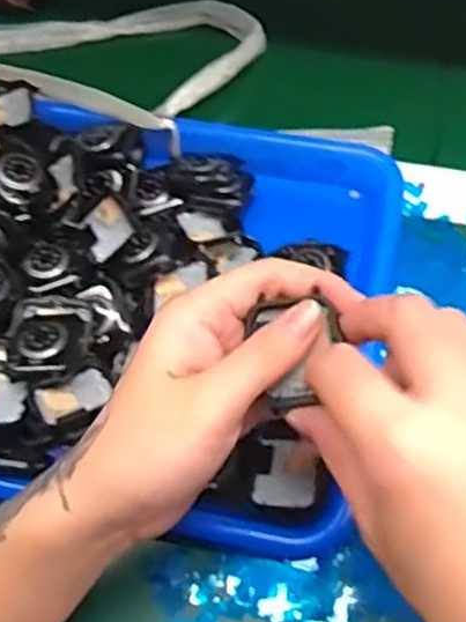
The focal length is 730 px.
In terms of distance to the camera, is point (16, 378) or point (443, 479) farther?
point (16, 378)

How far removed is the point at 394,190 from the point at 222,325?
0.193 meters

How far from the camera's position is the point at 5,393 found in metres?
0.407

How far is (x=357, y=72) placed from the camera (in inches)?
20.42

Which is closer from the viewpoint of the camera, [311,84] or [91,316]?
[91,316]

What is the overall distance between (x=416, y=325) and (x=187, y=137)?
0.272 meters

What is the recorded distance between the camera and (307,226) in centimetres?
45.7

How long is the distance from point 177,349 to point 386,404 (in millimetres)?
94

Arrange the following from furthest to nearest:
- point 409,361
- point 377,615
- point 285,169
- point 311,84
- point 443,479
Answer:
point 311,84, point 285,169, point 377,615, point 409,361, point 443,479

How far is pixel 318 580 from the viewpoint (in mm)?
379

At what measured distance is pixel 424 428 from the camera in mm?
220

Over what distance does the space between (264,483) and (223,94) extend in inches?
11.68

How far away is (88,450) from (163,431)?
0.032m

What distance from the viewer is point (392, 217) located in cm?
43.4

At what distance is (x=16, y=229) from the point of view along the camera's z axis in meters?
0.448

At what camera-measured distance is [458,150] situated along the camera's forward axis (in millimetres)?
485

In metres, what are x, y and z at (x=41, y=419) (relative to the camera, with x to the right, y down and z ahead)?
(-0.097, 0.055, 0.390)

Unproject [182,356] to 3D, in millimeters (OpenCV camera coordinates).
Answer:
(-19, 18, 289)

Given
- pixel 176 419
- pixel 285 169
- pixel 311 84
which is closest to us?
pixel 176 419

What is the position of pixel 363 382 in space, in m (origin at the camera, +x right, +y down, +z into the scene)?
(0.043, 0.023, 0.240)

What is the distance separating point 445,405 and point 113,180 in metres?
0.299

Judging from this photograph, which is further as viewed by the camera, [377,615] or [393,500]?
[377,615]

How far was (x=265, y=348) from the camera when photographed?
291mm
